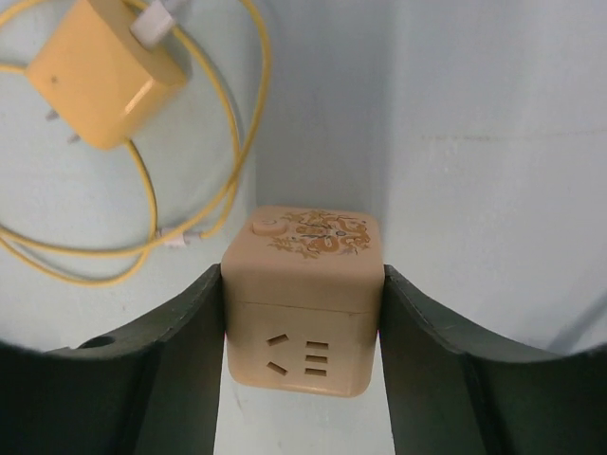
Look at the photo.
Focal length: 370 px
3D distance between the spot at pixel (227, 130) and the spot at pixel (486, 337): 0.131 m.
measured depth of the spot at pixel (486, 337): 0.077 m.
distance between the spot at pixel (415, 359) and the spot at pixel (42, 291): 0.225 m.
lens-to-spot at pixel (449, 163) distance: 0.157 m.
the spot at pixel (227, 130) observed depth: 0.163 m.
